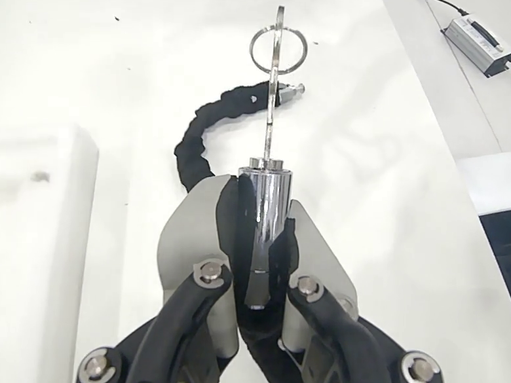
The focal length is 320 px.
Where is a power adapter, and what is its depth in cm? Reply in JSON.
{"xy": [492, 55], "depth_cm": 114.7}
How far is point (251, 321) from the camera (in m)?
0.112
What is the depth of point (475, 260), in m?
0.282
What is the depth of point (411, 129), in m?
0.339
